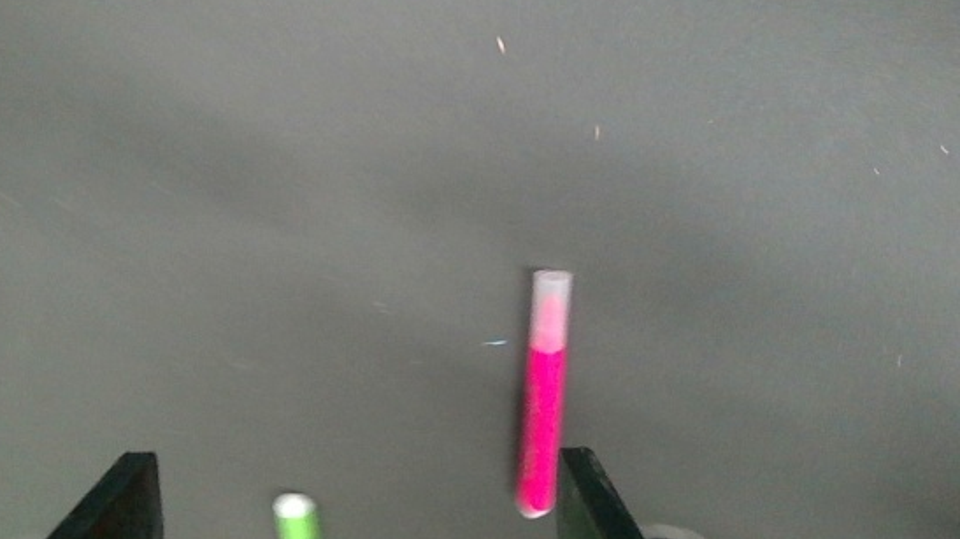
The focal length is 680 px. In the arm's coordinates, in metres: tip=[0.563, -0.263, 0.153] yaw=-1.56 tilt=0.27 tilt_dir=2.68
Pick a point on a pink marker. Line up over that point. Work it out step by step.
Pink marker: at (544, 397)
Going straight down, the gripper lands at: (424, 261)
Offset right in the image ~ 0.057 m
Offset up in the image ~ -0.065 m
Image right, in the arm's axes = (cos(yaw), sin(yaw)) = (cos(-1.56), sin(-1.56)) = (0.011, -1.000)
Image up, in the arm's axes = (-sin(yaw), cos(yaw)) = (1.000, 0.011)
Move = offset right * image right + offset up * image up = 0.057 * (0.011, -1.000) + (-0.065) * (1.000, 0.011) = (-0.064, -0.058) m
Goal = tip + move = (0.563, -0.263) + (-0.064, -0.058) = (0.499, -0.321) m
Length of the move = sqrt((-0.064)**2 + (-0.058)**2) = 0.086 m
Lined up before moving (within 0.02 m)? 0.086 >= 0.02, so no
